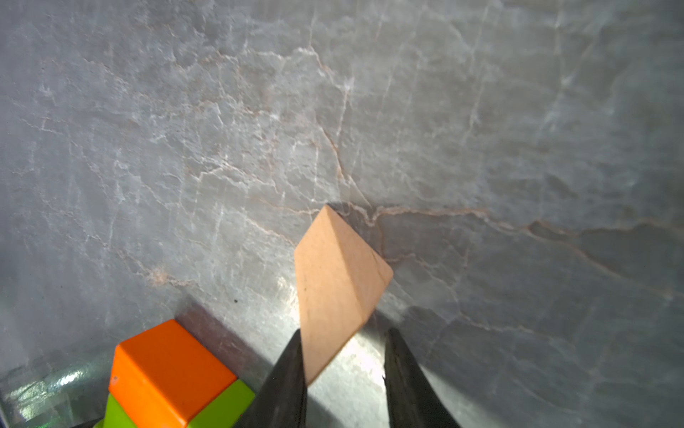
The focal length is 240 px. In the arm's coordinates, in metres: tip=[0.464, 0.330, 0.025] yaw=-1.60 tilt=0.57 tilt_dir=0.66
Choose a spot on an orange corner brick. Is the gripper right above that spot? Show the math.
Orange corner brick: pixel (169, 376)
Spot straight below the gripper: (354, 330)
Offset right in the image ≈ -0.092 m
Offset up in the image ≈ -0.032 m
Image right, in the arm's axes = (cos(yaw), sin(yaw)) = (cos(-1.60), sin(-1.60)) = (-0.029, -1.000)
Image up, in the arm's axes = (-sin(yaw), cos(yaw)) = (1.000, -0.029)
Move = offset right * image right + offset up * image up = -0.092 * (-0.029, -1.000) + (-0.032) * (1.000, -0.029) = (-0.029, 0.093) m
Target = tip + move = (0.464, 0.330) + (-0.029, 0.093) = (0.435, 0.423) m
Distance to move = sqrt((-0.029)^2 + 0.093^2) = 0.097 m
Lined up (within 0.02 m)? 0.097 >= 0.02, so no
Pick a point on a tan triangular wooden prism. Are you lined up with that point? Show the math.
Tan triangular wooden prism: pixel (343, 272)
Spot straight below the gripper: (354, 330)
Offset right in the image ≈ 0.004 m
Offset up in the image ≈ 0.030 m
Image right, in the arm's axes = (cos(yaw), sin(yaw)) = (cos(-1.60), sin(-1.60)) = (-0.029, -1.000)
Image up, in the arm's axes = (-sin(yaw), cos(yaw)) = (1.000, -0.029)
Move = offset right * image right + offset up * image up = 0.004 * (-0.029, -1.000) + 0.030 * (1.000, -0.029) = (0.030, -0.005) m
Target = tip + move = (0.464, 0.330) + (0.030, -0.005) = (0.494, 0.325) m
Distance to move = sqrt(0.030^2 + (-0.005)^2) = 0.030 m
Lined up (within 0.02 m)? 0.030 >= 0.02, so no
